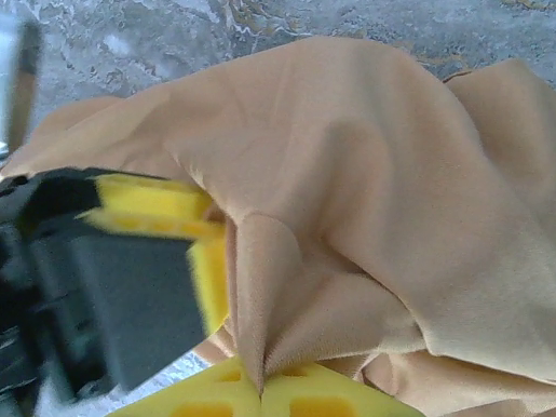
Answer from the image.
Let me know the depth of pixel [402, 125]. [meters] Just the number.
0.146

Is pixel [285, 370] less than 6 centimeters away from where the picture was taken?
nope

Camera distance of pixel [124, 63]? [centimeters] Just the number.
31.0

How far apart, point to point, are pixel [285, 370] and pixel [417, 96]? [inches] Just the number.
4.5

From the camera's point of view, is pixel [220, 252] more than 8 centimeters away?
yep

